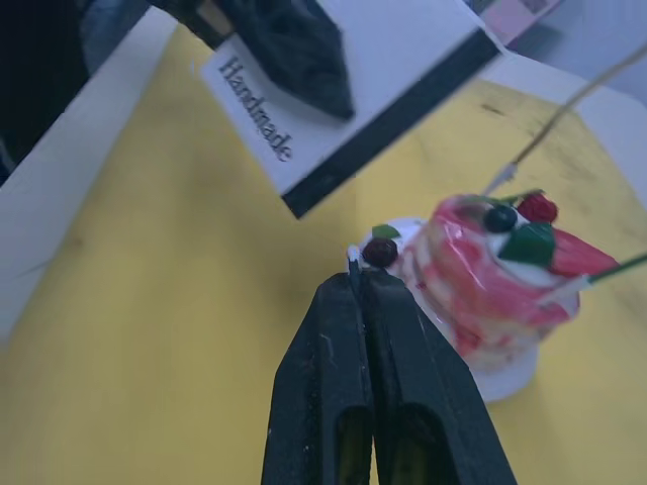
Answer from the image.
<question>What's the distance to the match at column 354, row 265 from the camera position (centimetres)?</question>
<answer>10.8 centimetres</answer>
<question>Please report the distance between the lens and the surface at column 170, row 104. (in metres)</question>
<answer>0.291 metres</answer>
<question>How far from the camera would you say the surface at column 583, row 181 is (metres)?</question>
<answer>0.417 metres</answer>
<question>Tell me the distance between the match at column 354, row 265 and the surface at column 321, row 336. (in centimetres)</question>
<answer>4.2 centimetres</answer>
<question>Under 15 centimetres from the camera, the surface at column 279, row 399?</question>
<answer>yes</answer>
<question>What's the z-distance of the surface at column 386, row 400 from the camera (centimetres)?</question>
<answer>6.1 centimetres</answer>
